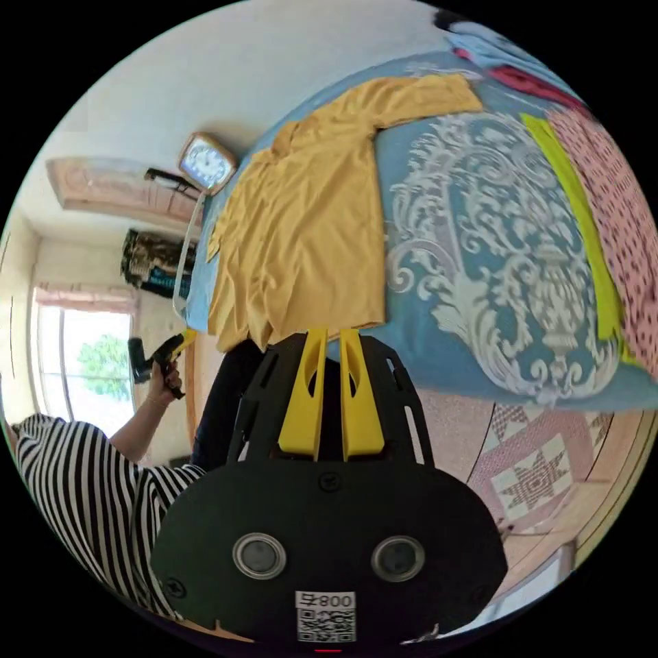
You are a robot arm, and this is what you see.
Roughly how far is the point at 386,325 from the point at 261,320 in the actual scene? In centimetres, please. 25.9 centimeters
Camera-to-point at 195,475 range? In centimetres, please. 33.3 centimeters
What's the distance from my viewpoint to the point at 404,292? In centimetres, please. 22.5 centimeters
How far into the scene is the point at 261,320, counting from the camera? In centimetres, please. 38.2 centimeters
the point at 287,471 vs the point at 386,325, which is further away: The point at 386,325
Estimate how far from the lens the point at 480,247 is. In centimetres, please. 16.9 centimeters
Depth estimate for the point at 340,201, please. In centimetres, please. 30.1 centimeters
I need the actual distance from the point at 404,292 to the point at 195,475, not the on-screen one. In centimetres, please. 59.7 centimeters
